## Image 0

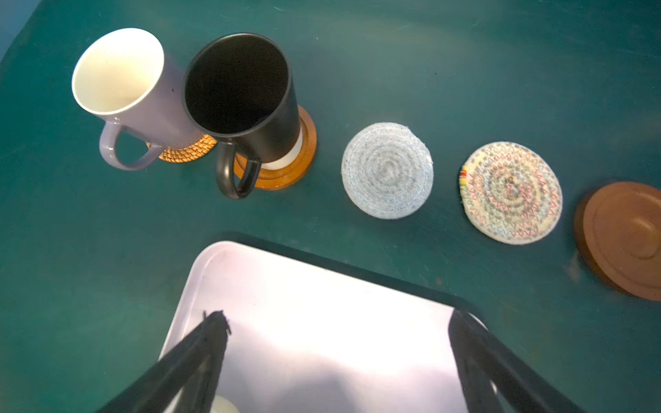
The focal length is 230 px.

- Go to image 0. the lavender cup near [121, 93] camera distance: 23.3 cm
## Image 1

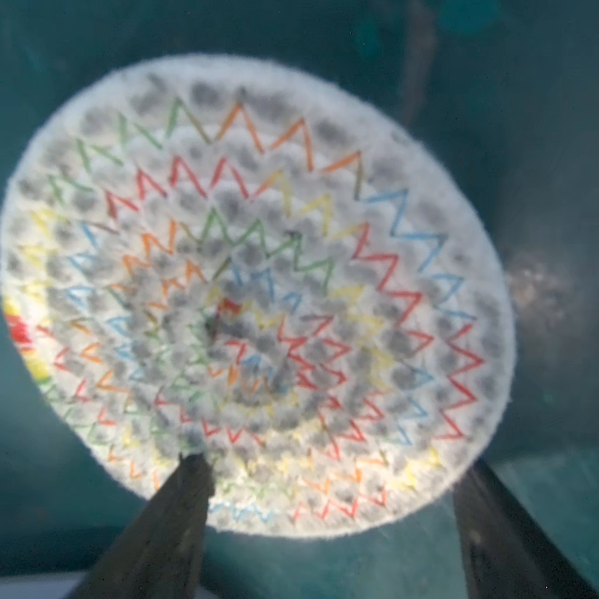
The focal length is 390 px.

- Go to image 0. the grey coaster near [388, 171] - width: 10.8 cm
